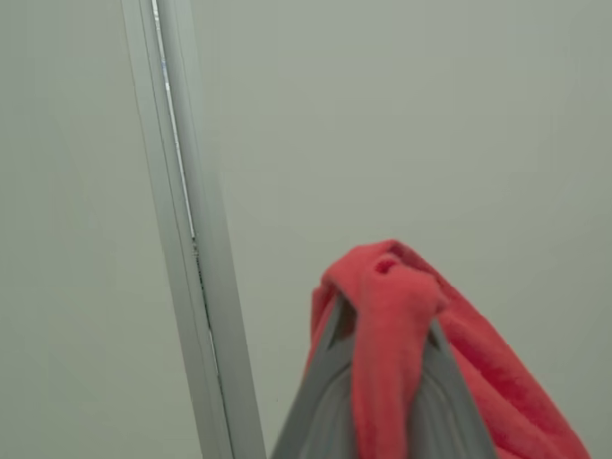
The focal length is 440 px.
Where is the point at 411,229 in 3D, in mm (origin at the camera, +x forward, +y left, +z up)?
(598, -147, -1)

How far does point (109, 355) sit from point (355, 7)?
1.649 feet

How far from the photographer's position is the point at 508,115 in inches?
26.53

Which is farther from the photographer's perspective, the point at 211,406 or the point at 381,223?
the point at 381,223

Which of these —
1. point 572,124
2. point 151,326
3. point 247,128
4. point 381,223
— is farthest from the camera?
point 572,124

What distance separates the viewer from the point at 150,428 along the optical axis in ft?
1.53

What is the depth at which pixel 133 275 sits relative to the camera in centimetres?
47.9

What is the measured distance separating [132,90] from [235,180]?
5.27 inches

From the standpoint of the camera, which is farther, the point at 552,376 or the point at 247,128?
the point at 552,376

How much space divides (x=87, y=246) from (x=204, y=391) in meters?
0.19

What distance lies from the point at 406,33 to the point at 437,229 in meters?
0.28

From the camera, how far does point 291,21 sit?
21.78 inches

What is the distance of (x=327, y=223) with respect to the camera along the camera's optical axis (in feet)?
1.82

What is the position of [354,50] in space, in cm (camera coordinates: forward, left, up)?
(58.1, -6.4, 23.2)

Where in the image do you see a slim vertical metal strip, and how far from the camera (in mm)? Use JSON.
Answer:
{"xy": [176, 212], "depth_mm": 497}

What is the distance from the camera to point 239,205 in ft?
1.70

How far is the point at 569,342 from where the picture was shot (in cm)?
69.1

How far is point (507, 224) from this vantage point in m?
0.66
